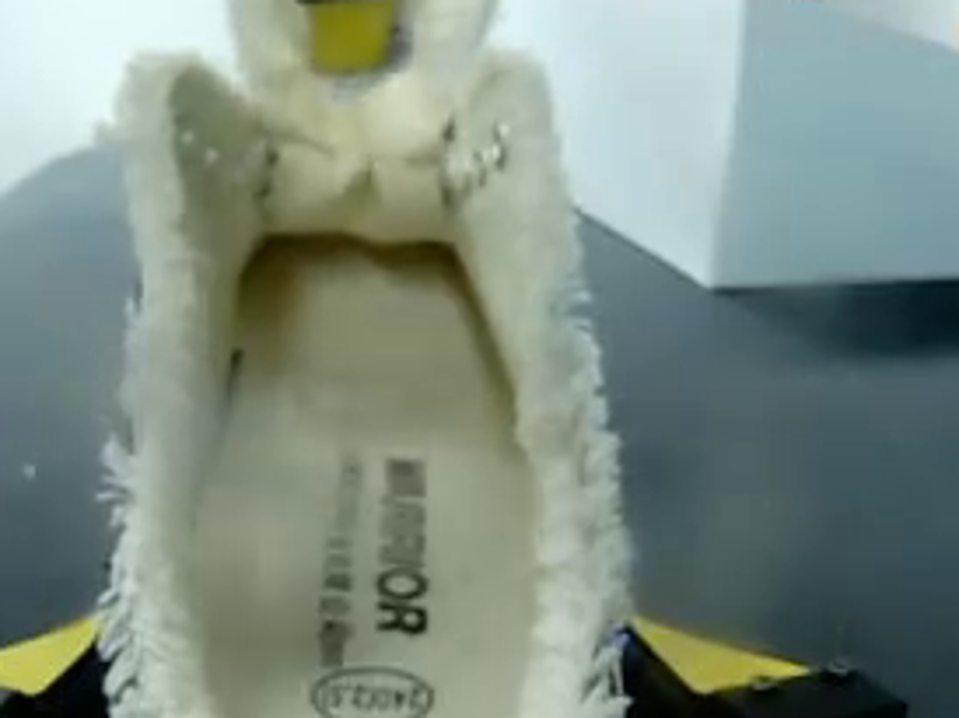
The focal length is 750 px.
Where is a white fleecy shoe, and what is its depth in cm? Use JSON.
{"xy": [365, 600], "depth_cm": 12.1}
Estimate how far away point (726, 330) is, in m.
0.276
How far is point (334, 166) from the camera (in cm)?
18.6
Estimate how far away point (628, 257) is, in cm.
35.4
